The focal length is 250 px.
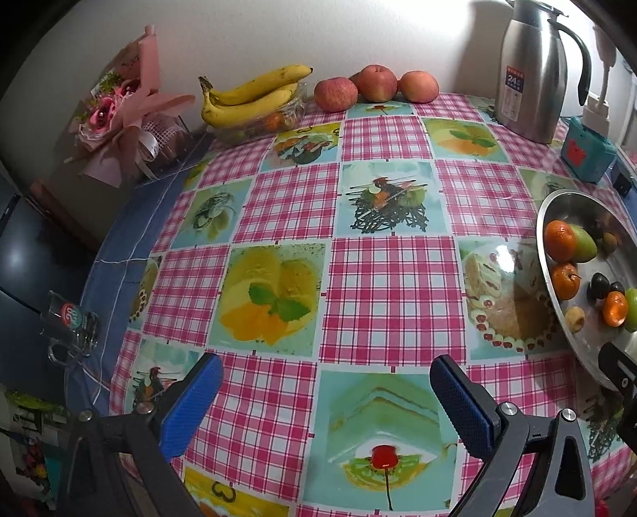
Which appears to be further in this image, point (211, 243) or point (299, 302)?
point (211, 243)

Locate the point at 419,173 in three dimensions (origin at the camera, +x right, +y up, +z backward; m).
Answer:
(0.121, 0.105, -0.273)

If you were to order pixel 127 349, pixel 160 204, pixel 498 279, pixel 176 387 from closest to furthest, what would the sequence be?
pixel 176 387
pixel 498 279
pixel 127 349
pixel 160 204

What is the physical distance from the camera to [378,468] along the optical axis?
0.430 ft

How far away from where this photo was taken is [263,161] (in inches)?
14.12

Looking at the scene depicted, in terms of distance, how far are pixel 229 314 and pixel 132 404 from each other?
188 millimetres

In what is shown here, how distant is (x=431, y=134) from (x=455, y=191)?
4.77 inches

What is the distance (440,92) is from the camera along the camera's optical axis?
0.38m

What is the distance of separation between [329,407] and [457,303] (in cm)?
13.7

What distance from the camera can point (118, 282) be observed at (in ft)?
1.08

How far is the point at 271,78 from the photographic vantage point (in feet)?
1.18

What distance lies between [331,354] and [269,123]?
0.39 metres

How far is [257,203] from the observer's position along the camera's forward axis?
1.032 ft

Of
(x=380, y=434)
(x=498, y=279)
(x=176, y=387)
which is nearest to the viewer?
(x=176, y=387)

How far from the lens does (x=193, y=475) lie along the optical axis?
0.481 ft

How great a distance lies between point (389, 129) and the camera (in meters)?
0.33

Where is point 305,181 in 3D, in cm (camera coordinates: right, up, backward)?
(-1.7, 10.0, -31.1)

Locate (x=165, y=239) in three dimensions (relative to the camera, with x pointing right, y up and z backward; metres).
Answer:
(-0.239, 0.034, -0.337)

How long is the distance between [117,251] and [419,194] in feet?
1.75

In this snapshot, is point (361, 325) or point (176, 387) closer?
point (176, 387)

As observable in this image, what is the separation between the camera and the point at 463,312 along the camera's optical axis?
0.595 feet

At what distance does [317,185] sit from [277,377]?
22.3cm

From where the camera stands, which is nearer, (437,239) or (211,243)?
(437,239)
